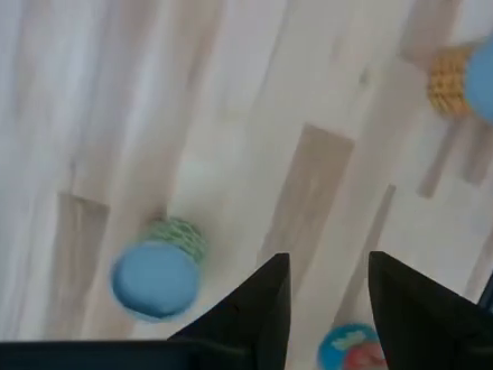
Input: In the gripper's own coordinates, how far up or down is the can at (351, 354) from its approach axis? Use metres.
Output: down: 0.178 m
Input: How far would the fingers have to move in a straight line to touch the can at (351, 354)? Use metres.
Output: approx 0.242 m
